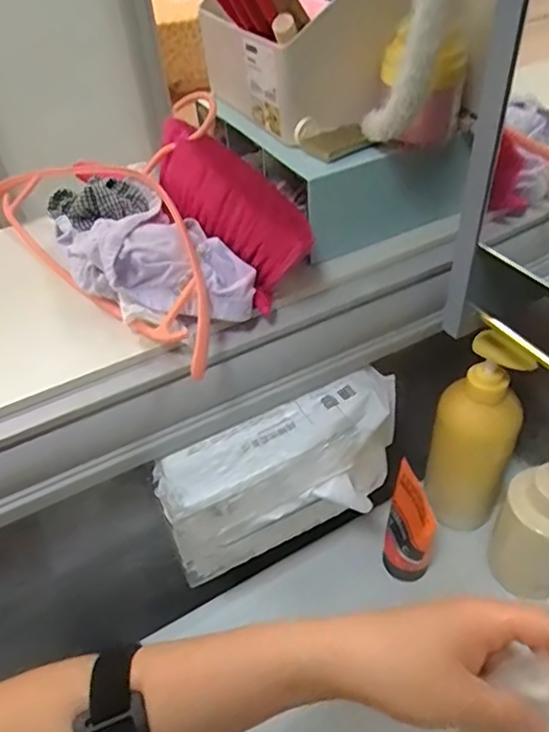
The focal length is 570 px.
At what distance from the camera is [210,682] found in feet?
0.978

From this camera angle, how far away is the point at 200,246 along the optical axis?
44.2cm

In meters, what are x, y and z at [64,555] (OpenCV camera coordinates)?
(-0.203, 0.184, 0.553)

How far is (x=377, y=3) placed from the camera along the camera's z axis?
1.354ft

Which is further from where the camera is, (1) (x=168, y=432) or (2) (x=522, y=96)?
(2) (x=522, y=96)

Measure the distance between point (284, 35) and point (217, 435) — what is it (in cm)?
31.0

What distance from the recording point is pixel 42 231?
1.911 ft

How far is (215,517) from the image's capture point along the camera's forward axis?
1.452 ft

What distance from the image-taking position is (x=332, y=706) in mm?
575

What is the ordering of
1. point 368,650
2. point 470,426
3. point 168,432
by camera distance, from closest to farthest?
point 368,650, point 168,432, point 470,426

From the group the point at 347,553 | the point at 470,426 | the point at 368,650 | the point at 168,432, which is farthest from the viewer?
the point at 347,553

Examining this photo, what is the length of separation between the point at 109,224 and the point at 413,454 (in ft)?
1.269

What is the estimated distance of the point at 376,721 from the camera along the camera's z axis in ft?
1.879

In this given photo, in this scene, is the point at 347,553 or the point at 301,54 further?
the point at 347,553

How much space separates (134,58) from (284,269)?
5.326ft

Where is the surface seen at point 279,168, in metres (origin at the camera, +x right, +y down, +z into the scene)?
(0.005, -0.170, 0.491)

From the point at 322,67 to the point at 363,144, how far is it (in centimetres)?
6.4

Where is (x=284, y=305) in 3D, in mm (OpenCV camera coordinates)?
(8, -49, 464)

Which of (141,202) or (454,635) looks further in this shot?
(141,202)

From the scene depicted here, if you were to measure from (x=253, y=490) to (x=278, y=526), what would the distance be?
7.1 centimetres

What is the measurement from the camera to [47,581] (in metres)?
0.555

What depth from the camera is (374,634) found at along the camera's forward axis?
0.296 metres

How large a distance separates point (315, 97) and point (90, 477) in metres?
0.342
